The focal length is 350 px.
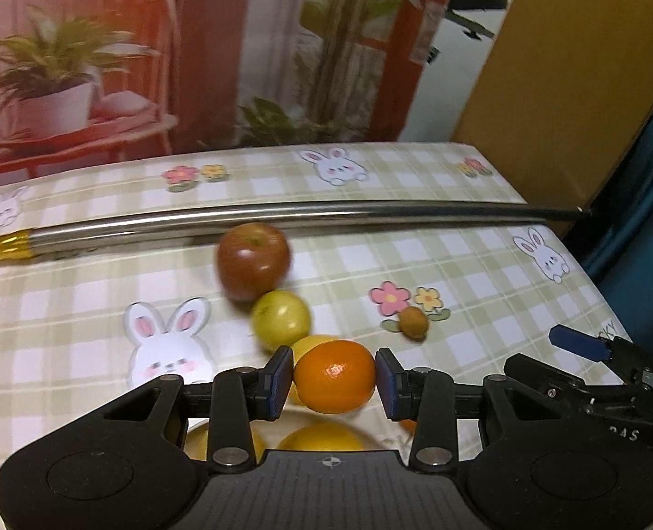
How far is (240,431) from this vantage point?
7.0 centimetres

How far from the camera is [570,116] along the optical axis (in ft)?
1.49

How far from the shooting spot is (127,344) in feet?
0.79

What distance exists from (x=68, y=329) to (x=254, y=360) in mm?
170

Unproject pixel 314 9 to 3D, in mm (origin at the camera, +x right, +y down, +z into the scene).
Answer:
(-22, -438, 473)

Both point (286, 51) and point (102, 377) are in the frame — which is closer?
point (102, 377)

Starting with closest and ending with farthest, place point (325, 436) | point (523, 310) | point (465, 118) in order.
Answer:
point (325, 436) < point (523, 310) < point (465, 118)

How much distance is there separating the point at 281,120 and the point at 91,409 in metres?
0.59

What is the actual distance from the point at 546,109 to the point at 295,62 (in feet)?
1.51

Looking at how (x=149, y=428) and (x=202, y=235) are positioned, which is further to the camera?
(x=202, y=235)

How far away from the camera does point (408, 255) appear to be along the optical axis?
14.42 inches

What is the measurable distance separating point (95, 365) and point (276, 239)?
18.2 cm

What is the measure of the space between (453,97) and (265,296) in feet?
3.25

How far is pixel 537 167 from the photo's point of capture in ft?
1.79

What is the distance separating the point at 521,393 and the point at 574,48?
0.62 meters

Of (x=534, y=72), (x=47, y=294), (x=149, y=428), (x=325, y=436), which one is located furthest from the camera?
(x=534, y=72)

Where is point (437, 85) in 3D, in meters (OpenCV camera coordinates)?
(0.332, -0.545, 0.905)

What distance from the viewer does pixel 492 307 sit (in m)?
0.34

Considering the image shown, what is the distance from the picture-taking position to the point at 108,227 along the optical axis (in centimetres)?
28.1

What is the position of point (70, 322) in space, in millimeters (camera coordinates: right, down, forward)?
(-223, 48, 236)

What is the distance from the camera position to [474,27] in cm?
71.0

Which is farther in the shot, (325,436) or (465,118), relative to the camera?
(465,118)

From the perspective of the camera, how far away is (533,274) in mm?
393
